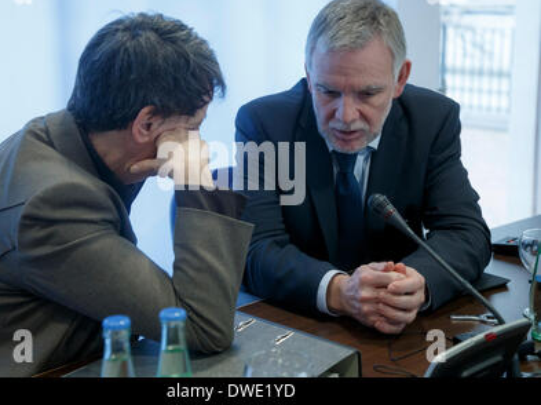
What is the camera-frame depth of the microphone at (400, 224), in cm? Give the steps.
Edges: (371, 195), (501, 324)
Actual size across the view ≈ 28.5 cm
Apparent size = sqrt((501 - 371)^2 + (324 - 195)^2) = 183 px
Focal length ≈ 1750 px
Distance from the camera = focal length * actual size / apparent size = 1750 * 28.5 / 183 = 272.5 cm
